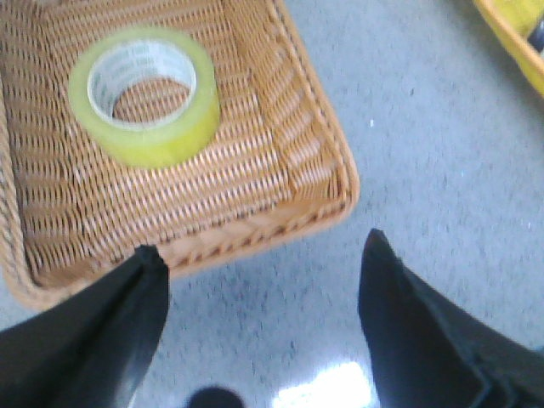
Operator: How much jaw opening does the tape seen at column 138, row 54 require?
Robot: roughly 10.7 centimeters
